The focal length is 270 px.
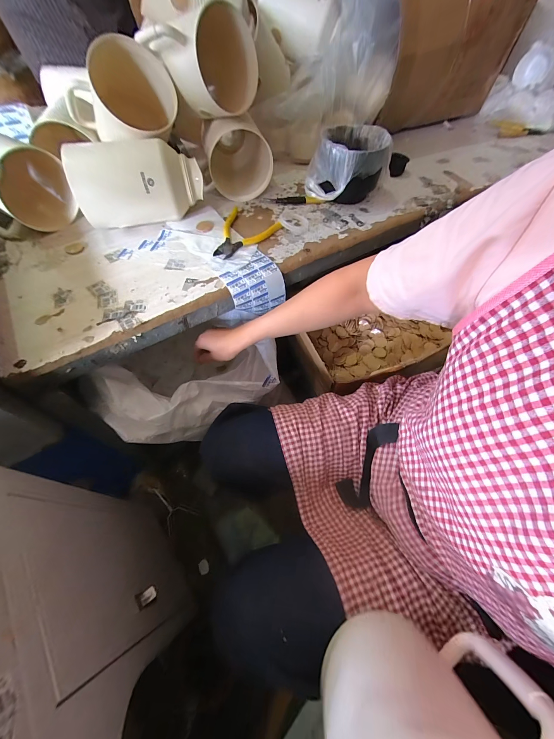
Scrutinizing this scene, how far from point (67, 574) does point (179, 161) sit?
2.306ft

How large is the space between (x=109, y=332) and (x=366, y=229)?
544 mm

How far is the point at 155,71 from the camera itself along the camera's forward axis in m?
0.507

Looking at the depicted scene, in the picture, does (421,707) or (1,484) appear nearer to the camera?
(421,707)

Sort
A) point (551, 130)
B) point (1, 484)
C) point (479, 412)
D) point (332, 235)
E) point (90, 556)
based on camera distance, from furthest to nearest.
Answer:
point (551, 130) → point (332, 235) → point (90, 556) → point (1, 484) → point (479, 412)

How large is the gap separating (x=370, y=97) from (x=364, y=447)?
89.5 centimetres

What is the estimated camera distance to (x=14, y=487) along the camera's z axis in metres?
0.363

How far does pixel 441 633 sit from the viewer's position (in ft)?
1.080

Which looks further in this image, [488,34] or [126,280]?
[488,34]

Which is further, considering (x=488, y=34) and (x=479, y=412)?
(x=488, y=34)

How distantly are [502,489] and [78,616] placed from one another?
527mm

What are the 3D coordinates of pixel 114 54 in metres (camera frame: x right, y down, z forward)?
(-0.286, -0.555, 0.482)

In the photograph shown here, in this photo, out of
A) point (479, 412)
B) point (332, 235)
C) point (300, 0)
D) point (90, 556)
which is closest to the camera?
point (479, 412)

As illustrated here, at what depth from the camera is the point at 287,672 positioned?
313mm

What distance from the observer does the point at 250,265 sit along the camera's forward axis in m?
0.507

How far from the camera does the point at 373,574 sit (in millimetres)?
352

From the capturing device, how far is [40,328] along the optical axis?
0.422 m

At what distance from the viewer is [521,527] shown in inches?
7.39

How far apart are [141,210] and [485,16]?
0.973 m

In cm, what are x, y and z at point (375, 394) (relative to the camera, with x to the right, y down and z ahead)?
(18.3, 4.6, 50.6)

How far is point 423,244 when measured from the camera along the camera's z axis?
271 mm

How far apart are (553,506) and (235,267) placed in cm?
49.5

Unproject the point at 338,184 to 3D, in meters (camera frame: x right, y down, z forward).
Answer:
(0.131, -0.396, 0.585)
